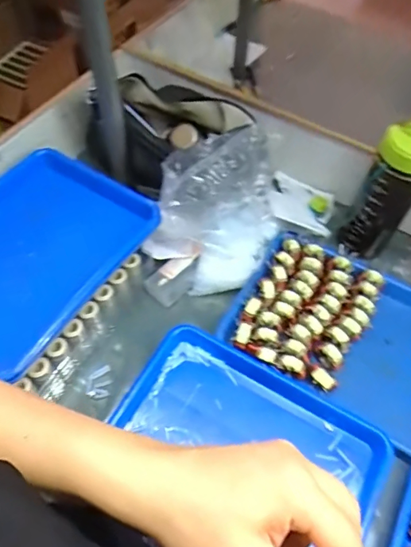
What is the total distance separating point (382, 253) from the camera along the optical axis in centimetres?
72.4

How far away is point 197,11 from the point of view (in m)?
0.83

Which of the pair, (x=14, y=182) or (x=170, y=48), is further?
(x=170, y=48)

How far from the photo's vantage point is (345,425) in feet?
1.87

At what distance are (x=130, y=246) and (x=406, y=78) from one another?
0.91 m

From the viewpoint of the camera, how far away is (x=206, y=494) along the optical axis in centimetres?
22.0

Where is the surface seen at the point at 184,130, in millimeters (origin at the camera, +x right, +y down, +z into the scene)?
(-34, -235, 714)

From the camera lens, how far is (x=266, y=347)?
1.976 ft

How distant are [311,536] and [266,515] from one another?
2.7 centimetres

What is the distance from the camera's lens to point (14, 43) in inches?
65.32

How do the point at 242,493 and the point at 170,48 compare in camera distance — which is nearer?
the point at 242,493

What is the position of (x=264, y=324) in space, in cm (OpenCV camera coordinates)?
(8.4, 7.3, 62.5)

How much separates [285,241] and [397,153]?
20.4 centimetres

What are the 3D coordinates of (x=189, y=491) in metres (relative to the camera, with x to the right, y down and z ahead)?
(-0.008, 0.112, 0.224)

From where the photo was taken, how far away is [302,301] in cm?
64.4

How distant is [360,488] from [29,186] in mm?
614

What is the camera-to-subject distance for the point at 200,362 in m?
0.63

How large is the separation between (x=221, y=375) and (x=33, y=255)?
32.3cm

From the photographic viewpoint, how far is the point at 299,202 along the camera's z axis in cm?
76.6

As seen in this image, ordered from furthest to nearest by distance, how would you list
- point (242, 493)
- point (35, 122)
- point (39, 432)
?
point (35, 122)
point (39, 432)
point (242, 493)

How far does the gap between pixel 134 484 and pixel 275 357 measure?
39.0 cm

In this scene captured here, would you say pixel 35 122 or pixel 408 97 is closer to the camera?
pixel 35 122

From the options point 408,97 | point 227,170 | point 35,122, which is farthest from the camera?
point 408,97
